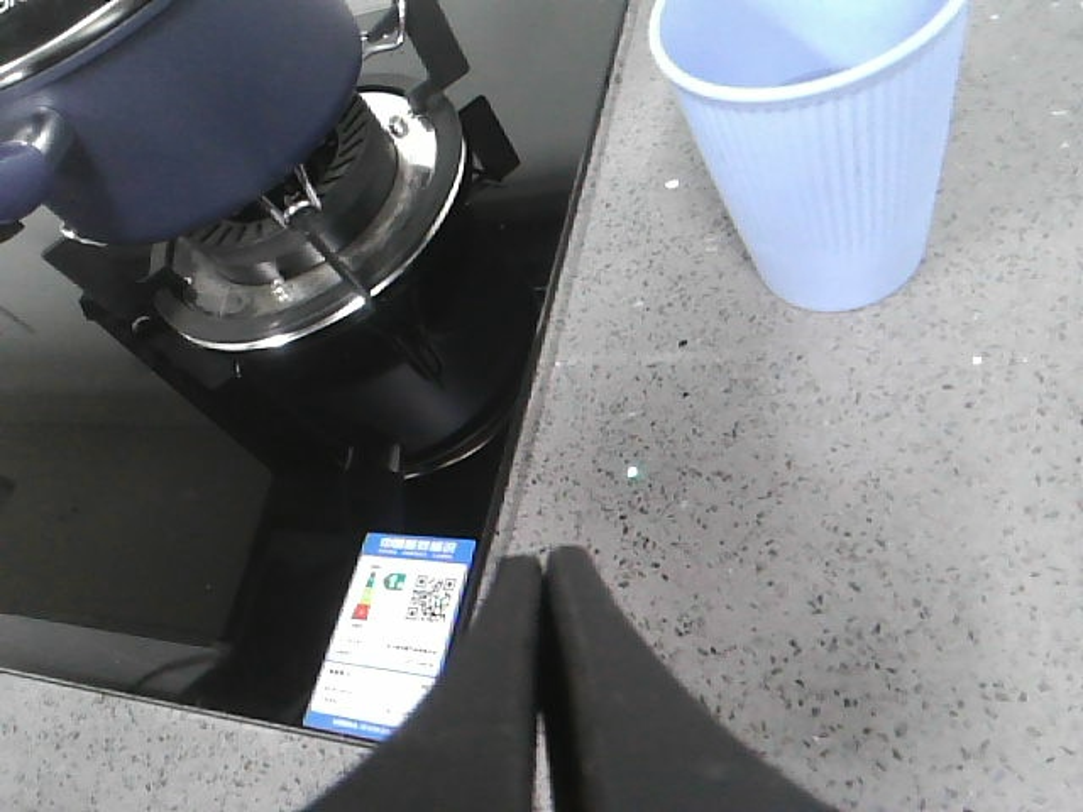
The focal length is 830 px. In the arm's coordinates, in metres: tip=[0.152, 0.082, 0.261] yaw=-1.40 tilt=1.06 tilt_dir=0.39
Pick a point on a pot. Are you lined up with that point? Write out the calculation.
Pot: at (156, 114)
Spot straight below the gripper: (747, 800)
Error right in the image ≈ -0.146 m
Error up in the image ≈ 0.214 m
Image right, in the arm's axes = (cos(yaw), sin(yaw)) = (cos(-1.40), sin(-1.40)) = (0.170, -0.985)
Image up, in the arm's axes = (-sin(yaw), cos(yaw)) = (0.985, 0.170)
Move = error right · image right + error up · image up = -0.146 · (0.170, -0.985) + 0.214 · (0.985, 0.170) = (0.186, 0.180) m
Goal = tip + move = (0.152, 0.082) + (0.186, 0.180) = (0.338, 0.262) m
Distance to move = √(0.186² + 0.180²) = 0.259 m
Lined up (within 0.02 m)? 0.259 ≥ 0.02, so no
